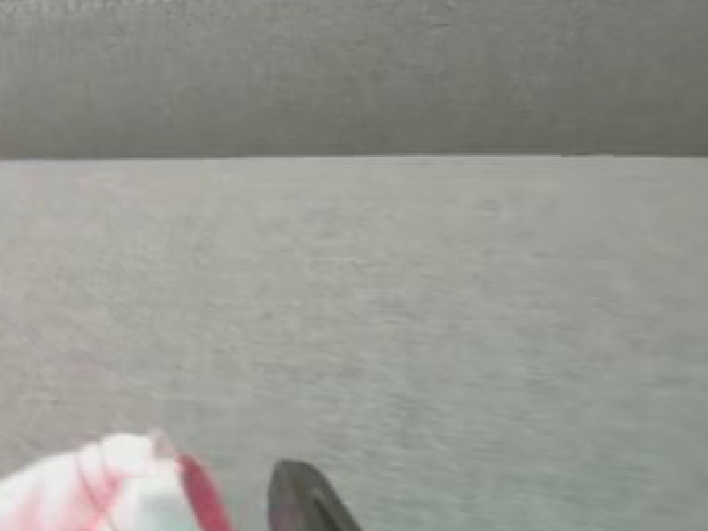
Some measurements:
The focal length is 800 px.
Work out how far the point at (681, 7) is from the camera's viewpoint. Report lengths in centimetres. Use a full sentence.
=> The camera is separated from the point at (681, 7) by 37.9 cm.
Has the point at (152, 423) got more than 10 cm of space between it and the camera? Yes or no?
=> yes
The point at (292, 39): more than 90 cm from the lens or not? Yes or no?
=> no
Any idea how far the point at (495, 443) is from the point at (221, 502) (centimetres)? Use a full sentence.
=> The straight-line distance between the point at (495, 443) and the point at (221, 502) is 5.4 cm.
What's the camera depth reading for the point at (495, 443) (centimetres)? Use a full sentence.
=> The depth of the point at (495, 443) is 16.6 cm.
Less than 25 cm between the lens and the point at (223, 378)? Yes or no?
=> yes
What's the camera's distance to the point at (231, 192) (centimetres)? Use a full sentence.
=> The distance from the camera to the point at (231, 192) comes out to 22.1 cm.
